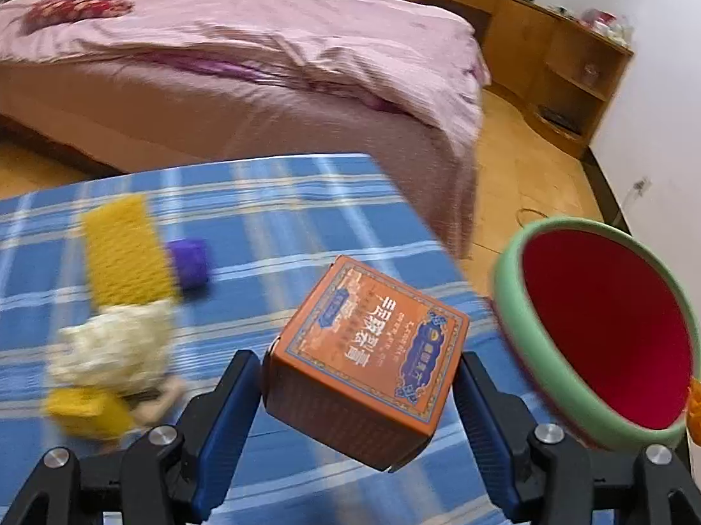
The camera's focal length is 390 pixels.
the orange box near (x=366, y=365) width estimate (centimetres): 4.7
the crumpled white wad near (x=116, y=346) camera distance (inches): 6.4
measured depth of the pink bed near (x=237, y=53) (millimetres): 782
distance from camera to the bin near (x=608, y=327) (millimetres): 392
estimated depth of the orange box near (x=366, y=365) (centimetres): 9.9
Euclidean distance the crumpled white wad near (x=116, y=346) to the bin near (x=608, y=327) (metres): 0.473
